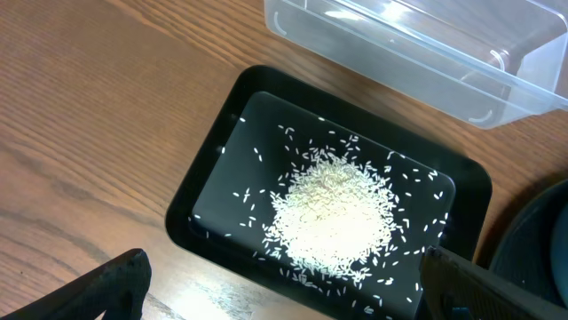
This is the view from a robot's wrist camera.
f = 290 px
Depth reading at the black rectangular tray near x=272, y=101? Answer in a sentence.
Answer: The depth is 0.316 meters.
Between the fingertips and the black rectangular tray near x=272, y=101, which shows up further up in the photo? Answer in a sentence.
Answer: In the photo, the black rectangular tray near x=272, y=101 appears further up.
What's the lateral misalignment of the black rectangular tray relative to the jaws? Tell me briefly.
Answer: 0.015 meters to the left, more or less.
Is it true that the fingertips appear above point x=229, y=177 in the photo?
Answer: No.
